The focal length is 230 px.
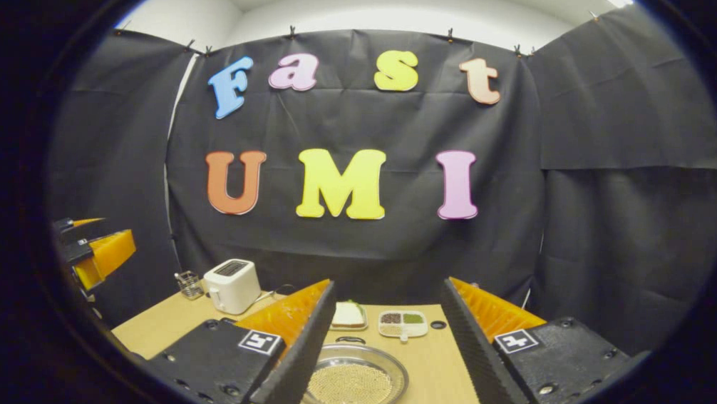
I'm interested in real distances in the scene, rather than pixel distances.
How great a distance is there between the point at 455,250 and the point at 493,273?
24.8cm

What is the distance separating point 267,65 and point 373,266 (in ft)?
3.795

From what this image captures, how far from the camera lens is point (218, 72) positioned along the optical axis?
798 mm

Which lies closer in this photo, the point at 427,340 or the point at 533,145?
the point at 427,340

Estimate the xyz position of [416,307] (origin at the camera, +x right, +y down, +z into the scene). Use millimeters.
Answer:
(207, 455, 764)

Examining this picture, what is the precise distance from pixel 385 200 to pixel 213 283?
72.8cm

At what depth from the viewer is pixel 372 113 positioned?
34.51 inches

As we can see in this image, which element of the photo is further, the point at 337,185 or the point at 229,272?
the point at 337,185

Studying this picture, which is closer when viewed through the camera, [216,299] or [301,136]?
[216,299]

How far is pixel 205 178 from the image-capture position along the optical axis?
85.0cm

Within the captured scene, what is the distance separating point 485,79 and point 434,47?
30.4 centimetres

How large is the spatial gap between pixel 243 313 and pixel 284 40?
1.374 meters

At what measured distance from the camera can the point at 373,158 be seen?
89.5 cm

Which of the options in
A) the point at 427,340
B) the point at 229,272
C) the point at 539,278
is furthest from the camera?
the point at 539,278

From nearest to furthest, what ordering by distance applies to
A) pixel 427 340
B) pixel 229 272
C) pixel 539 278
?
pixel 427 340 < pixel 229 272 < pixel 539 278

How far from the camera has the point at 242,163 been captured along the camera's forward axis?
877 mm

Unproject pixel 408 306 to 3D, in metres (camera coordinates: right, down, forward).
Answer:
(0.174, 0.448, 0.766)

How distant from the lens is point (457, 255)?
882mm

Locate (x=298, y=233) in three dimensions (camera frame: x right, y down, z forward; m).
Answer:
(-0.249, 0.149, 0.923)

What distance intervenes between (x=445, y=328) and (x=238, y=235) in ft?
2.959

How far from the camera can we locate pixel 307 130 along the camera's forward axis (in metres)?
0.899

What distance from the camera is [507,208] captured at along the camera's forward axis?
84.0cm

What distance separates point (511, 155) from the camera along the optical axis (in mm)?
825
